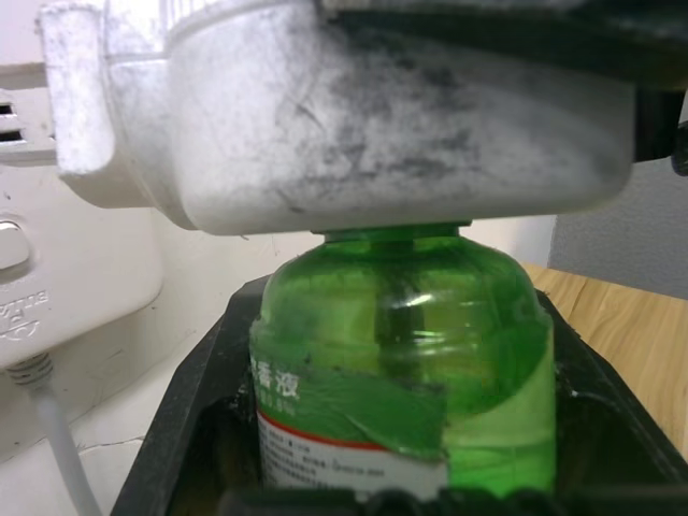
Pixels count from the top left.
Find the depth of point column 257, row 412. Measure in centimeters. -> 6.3 cm.
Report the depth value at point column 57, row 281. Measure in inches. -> 4.8 in.
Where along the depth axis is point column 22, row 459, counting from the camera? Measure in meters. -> 0.149 m.
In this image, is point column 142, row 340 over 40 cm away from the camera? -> No.
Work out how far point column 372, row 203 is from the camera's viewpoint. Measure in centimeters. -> 5.3 cm.
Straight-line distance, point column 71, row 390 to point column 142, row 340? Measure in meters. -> 0.031 m.
